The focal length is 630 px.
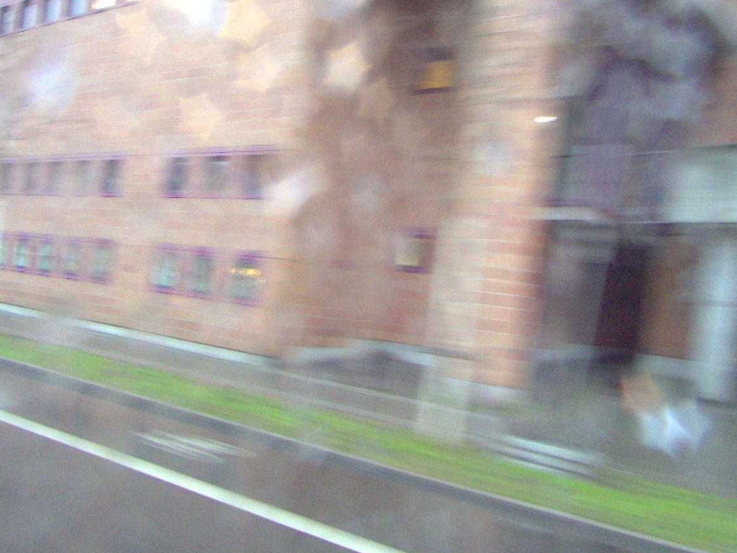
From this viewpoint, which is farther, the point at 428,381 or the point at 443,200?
the point at 443,200

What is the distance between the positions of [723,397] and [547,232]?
18.5 feet

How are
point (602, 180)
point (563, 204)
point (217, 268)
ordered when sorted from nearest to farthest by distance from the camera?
point (602, 180)
point (217, 268)
point (563, 204)

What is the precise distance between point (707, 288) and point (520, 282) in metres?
8.04

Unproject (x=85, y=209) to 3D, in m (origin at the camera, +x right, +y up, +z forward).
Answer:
(-6.94, 1.57, 15.77)

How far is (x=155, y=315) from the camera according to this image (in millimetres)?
13949

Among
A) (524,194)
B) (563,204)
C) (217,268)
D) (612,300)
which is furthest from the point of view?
(612,300)

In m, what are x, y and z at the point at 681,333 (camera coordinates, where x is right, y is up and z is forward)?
(7.88, -1.39, 15.75)

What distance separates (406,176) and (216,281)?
501 centimetres

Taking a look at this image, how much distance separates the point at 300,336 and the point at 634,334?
495 inches

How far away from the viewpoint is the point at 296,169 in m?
12.1

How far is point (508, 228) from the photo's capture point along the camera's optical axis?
9.93 meters

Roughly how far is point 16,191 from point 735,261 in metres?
17.8

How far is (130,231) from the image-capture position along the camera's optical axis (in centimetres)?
1472

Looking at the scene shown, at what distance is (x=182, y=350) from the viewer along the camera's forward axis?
43.6 feet

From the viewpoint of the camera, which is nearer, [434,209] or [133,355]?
[133,355]

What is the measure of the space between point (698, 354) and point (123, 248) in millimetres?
14010

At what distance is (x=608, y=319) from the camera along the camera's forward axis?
19035mm

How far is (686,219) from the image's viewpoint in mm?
12735

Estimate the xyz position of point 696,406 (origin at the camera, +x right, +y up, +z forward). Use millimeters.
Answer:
(6404, -2439, 12123)

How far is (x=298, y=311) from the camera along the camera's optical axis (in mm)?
12536

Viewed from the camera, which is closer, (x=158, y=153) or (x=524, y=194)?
(x=524, y=194)

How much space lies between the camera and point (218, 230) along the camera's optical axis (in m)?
13.0
